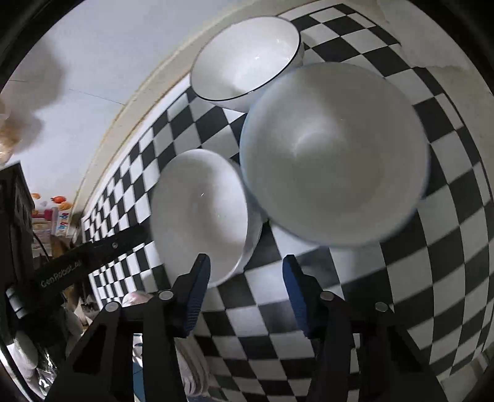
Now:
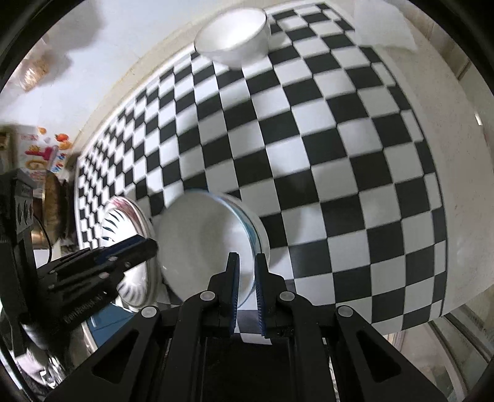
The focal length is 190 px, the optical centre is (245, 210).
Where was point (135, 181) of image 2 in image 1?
[152, 267]
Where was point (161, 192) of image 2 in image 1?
hidden
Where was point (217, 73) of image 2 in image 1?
[228, 119]
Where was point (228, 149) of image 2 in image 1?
[273, 244]
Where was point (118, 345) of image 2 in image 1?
on the gripper
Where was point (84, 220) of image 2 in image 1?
[102, 288]
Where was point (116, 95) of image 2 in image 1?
[107, 151]
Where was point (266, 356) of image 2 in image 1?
out of view
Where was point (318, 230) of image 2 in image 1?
hidden
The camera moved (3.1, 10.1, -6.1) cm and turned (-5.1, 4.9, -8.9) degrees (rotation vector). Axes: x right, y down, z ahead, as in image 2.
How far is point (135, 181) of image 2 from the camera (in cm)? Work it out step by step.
In image 1: (152, 267)
Lens distortion: too large to triangulate
Depth by eye ≈ 33.5 cm
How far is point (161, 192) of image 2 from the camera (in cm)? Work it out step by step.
In image 1: hidden, so can't triangulate
Depth by eye ≈ 30.0 cm
